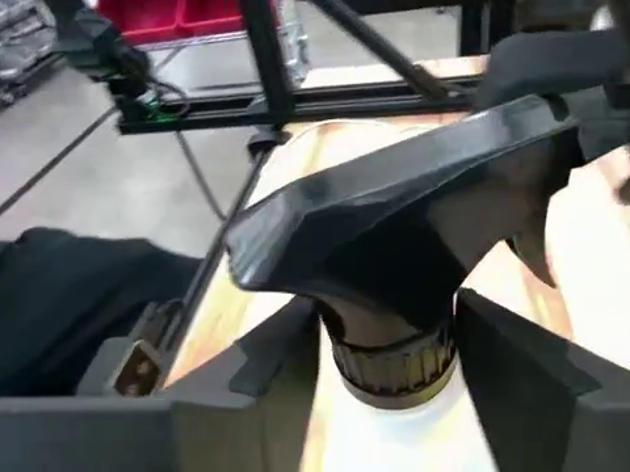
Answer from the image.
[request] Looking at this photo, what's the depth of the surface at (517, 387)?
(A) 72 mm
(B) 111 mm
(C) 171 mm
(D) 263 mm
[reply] (A)
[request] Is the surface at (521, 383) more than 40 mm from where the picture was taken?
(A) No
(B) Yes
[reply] (B)
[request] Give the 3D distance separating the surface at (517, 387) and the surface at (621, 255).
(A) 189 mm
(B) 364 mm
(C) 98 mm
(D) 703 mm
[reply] (B)
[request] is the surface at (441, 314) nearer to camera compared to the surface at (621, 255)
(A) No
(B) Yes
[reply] (B)
